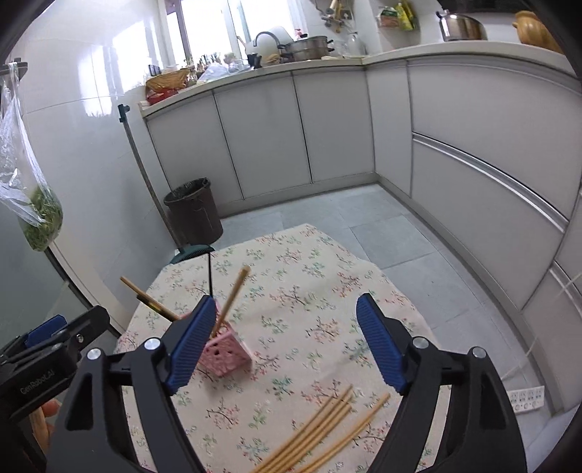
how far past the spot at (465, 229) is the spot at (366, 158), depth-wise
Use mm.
597
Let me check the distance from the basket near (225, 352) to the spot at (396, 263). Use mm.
703
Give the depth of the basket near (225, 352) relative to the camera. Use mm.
288
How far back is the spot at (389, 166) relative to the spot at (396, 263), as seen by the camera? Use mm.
287
